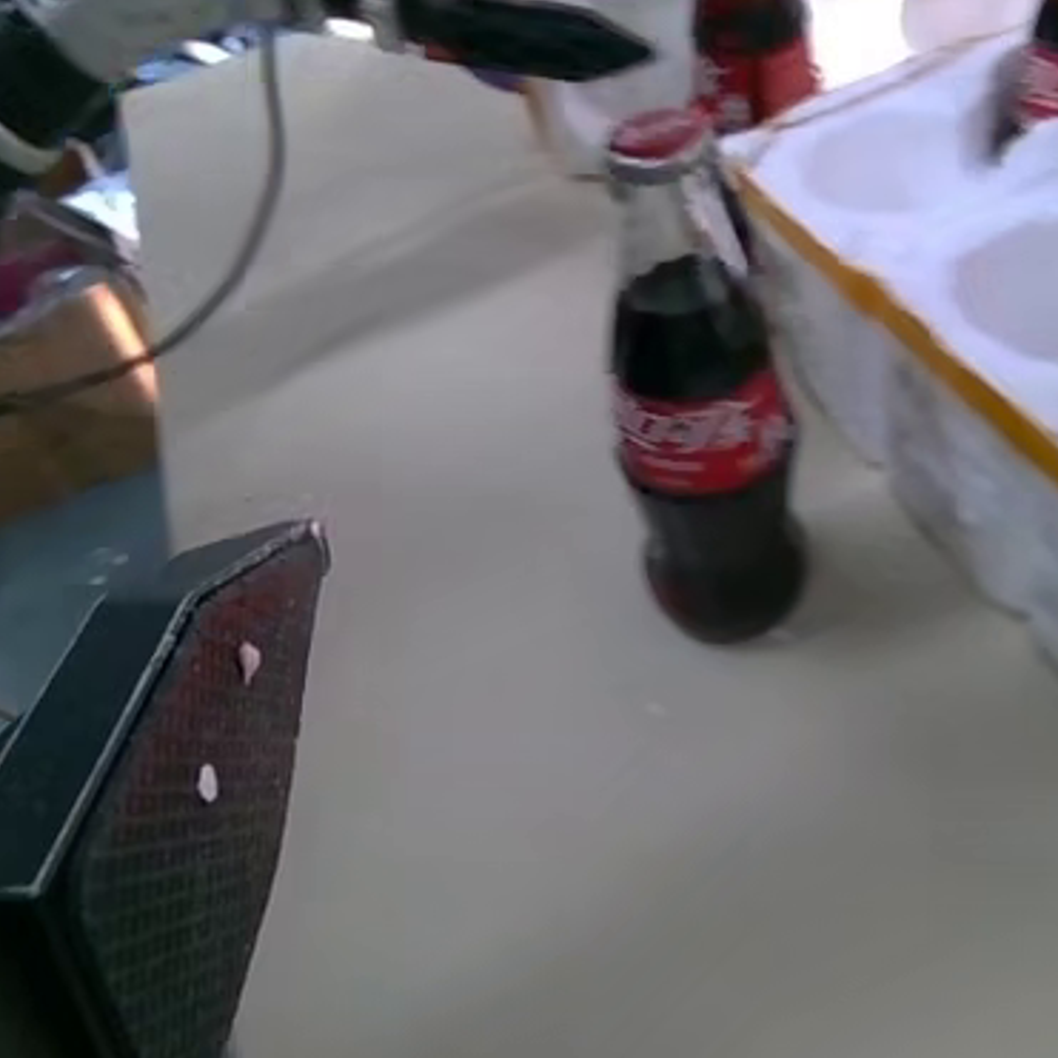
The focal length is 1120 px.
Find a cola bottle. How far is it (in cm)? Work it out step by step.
Position in the image: (708, 434)
Endpoints: (615, 384), (774, 369)
Span in pixels = sqrt((774 - 615)^2 + (384 - 369)^2) = 160 px
Actual span ≈ 4.4 cm
Depth = focal length * actual span / span in pixels = 1120 * 4.4 / 160 = 30.8 cm
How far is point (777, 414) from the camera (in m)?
0.319
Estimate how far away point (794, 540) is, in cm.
36.1
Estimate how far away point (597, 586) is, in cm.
40.2
